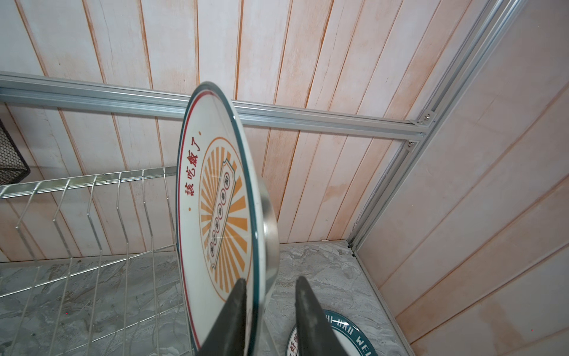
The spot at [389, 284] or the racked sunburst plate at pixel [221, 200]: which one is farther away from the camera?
spot at [389, 284]
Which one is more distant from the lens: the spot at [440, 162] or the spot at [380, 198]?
spot at [380, 198]
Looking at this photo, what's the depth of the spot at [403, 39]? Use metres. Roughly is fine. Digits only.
0.36
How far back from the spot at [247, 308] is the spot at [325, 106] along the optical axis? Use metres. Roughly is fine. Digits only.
0.33
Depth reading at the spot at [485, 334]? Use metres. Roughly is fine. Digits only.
0.36
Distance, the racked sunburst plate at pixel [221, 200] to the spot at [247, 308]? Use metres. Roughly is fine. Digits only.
0.09
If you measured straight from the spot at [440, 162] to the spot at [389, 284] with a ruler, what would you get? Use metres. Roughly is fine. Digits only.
0.34
